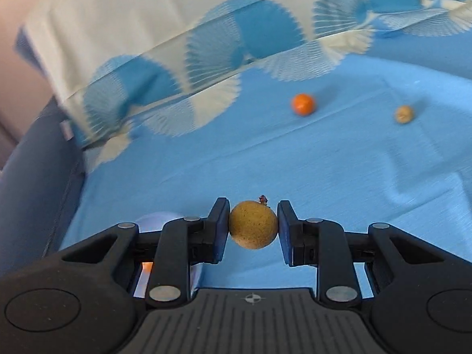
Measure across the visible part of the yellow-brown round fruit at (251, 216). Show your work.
Real size ≈ 2.2 cm
Opposite edges: (246, 200), (261, 248)
Apparent size = √((261 - 246)² + (248 - 200)²) = 50 px
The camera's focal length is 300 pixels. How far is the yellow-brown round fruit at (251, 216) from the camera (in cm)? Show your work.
Depth = focal length · real size / apparent size = 300 · 2.2 / 50 = 13.2 cm
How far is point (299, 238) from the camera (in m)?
0.097
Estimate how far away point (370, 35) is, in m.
0.548
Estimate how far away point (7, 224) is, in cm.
40.9
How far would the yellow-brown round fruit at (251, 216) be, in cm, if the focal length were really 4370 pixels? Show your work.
Depth = focal length · real size / apparent size = 4370 · 2.2 / 50 = 192.3 cm
